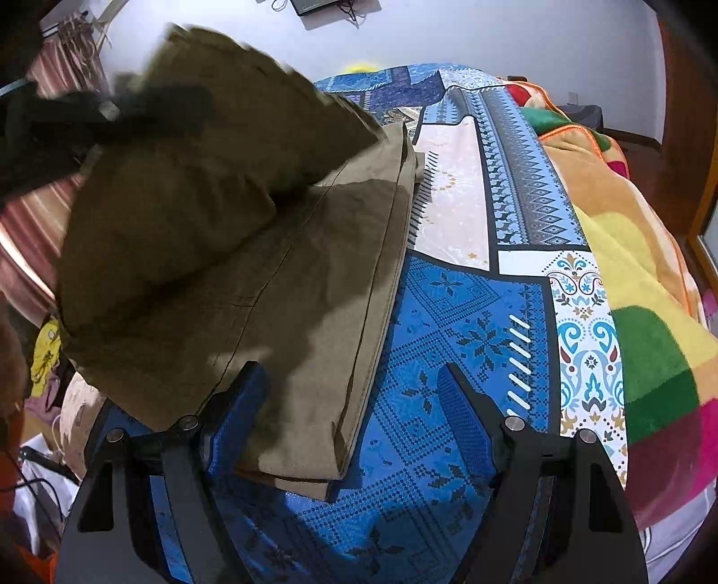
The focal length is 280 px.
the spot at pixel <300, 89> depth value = 8 centimetres
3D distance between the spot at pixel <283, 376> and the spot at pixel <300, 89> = 13 centimetres
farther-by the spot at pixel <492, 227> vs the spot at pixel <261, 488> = 12 centimetres
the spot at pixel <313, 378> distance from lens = 12 centimetres
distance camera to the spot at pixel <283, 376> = 13 centimetres
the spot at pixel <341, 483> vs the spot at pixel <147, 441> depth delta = 3 centimetres
